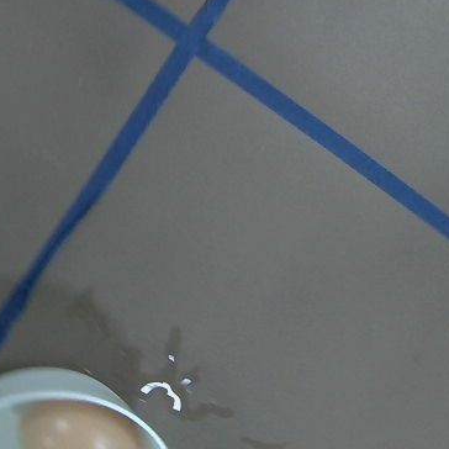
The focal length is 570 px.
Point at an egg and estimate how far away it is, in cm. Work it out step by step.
Location: (62, 423)
Endpoints: (20, 424), (135, 424)
Apparent span = 135 - 20 = 115 px
True span: about 5.0 cm
Distance from the camera = focal length * true span / apparent span = 570 * 5.0 / 115 = 24.8 cm
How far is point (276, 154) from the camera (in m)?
0.28
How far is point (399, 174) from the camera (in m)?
0.30
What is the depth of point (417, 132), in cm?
29.9
